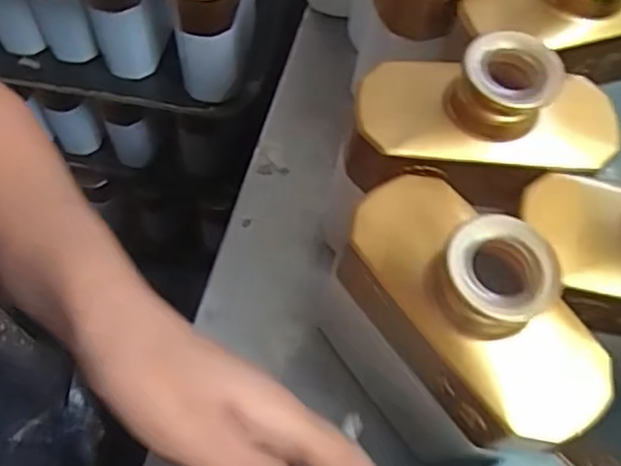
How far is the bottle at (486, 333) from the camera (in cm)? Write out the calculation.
Opposite edges: (333, 346), (603, 346)
Real span: about 12.2 cm
Span in the image = 603 - 333 = 270 px
Focal length: about 650 px
Depth = focal length * real span / span in the image = 650 * 12.2 / 270 = 29.4 cm
